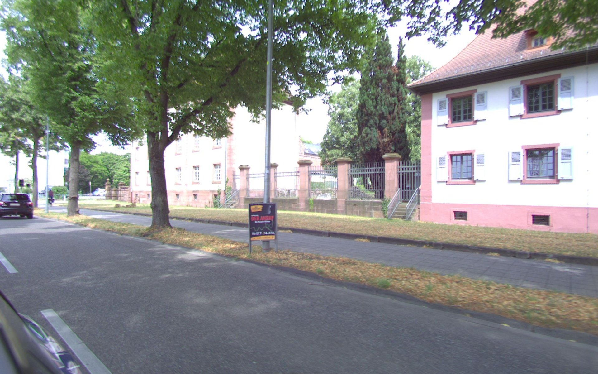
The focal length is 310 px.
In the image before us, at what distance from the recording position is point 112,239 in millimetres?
10722

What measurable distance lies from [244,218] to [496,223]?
39.8ft

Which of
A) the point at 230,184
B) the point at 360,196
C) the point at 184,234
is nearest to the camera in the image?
the point at 184,234

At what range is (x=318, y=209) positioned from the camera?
2170cm

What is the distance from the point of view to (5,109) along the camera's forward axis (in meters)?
24.1

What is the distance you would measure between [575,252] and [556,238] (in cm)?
305

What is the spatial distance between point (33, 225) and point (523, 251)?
67.0 feet

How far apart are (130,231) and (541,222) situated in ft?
56.4

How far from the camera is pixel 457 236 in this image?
927cm

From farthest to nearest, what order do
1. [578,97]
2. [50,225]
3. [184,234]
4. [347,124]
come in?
[347,124] > [50,225] > [578,97] > [184,234]

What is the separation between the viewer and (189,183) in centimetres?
3338

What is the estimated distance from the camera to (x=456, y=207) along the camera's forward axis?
52.1 feet

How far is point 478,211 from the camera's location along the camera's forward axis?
1523 cm

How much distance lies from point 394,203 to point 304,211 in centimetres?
707

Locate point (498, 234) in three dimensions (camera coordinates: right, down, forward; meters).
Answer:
(6.63, 1.52, 10.09)

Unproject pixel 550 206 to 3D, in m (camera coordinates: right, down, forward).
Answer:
(11.07, 0.87, 13.43)

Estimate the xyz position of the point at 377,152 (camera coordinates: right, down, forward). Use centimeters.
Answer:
(513, -201, 1911)

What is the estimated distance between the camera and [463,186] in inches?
621

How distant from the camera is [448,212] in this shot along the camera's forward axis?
52.9 ft

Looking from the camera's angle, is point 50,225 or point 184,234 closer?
point 184,234

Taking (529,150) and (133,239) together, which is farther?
(529,150)

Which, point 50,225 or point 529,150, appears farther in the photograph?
point 50,225

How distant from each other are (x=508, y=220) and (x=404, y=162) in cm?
620
